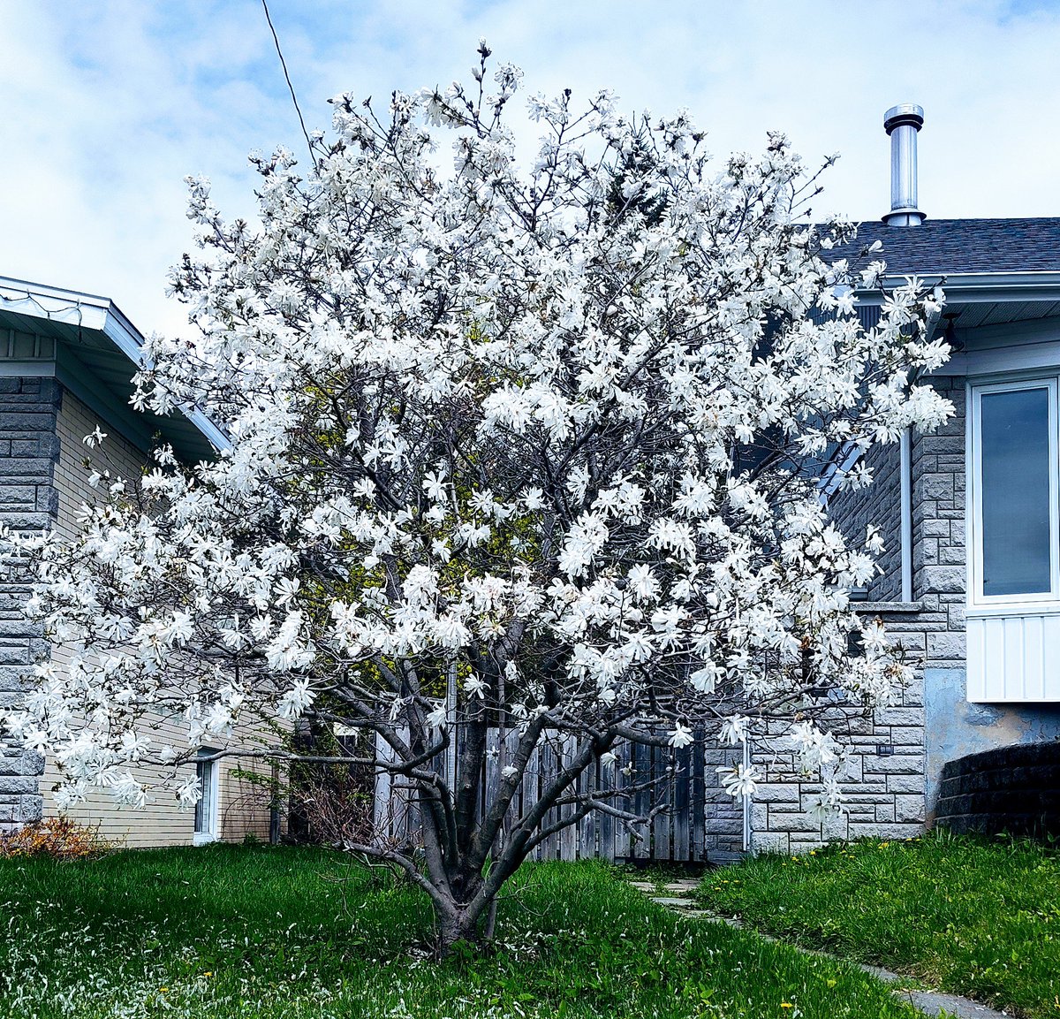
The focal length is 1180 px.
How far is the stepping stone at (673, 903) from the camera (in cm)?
821.1
